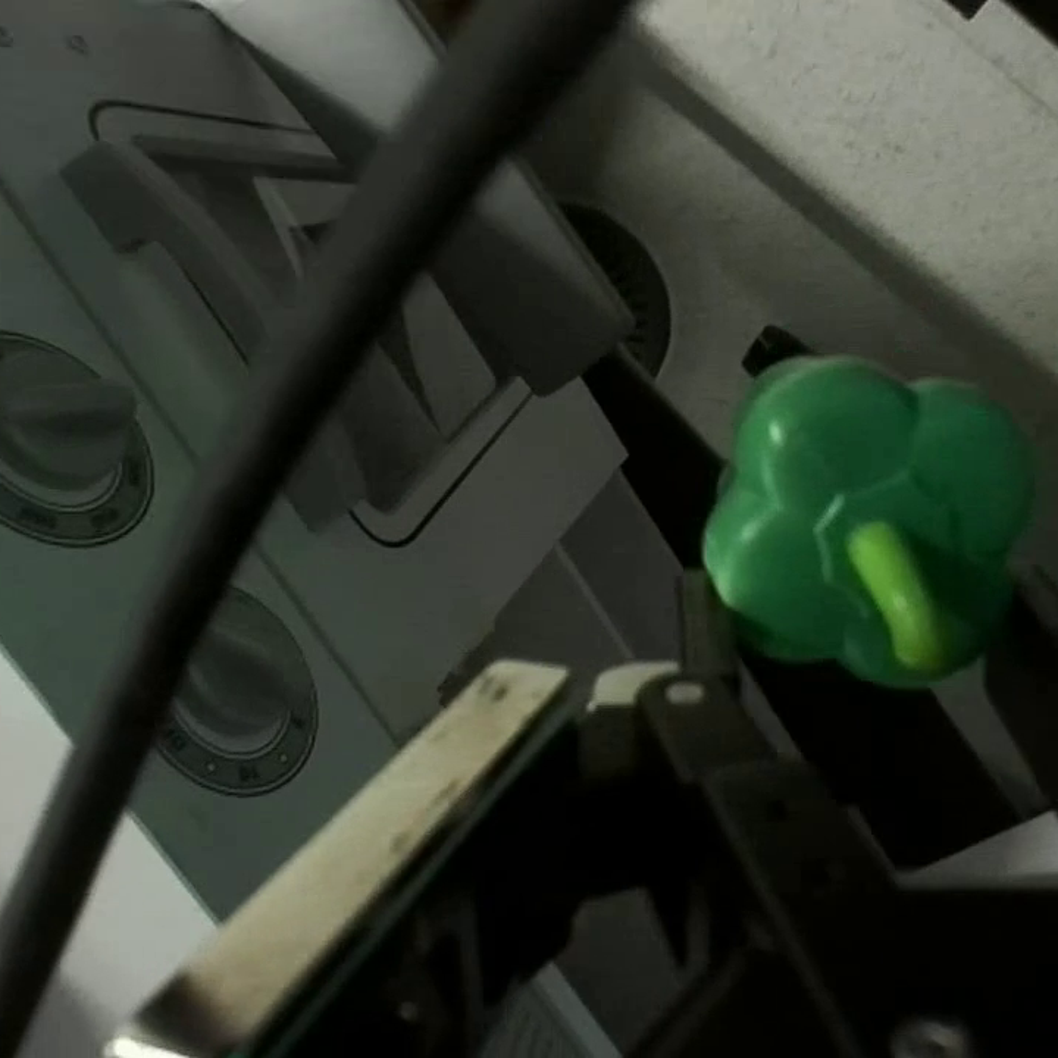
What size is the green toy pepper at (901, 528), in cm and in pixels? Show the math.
True span ≈ 4.0 cm
Edge pixels: (723, 487), (1005, 553)
Span in pixels = sqrt((1005 - 723)^2 + (553 - 487)^2) = 290 px
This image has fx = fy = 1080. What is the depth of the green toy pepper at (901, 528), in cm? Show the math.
Distance = focal length * true span / span in pixels = 1080 * 4.0 / 290 = 14.9 cm
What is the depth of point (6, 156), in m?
0.277
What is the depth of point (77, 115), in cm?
30.7
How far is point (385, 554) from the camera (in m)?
0.355
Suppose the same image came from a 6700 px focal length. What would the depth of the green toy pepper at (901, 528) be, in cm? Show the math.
Distance = focal length * true span / span in pixels = 6700 * 4.0 / 290 = 92.4 cm
